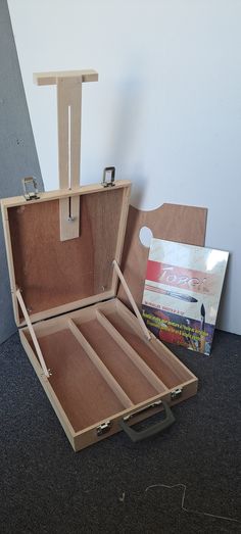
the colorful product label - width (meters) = 0.20
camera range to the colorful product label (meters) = 1.36
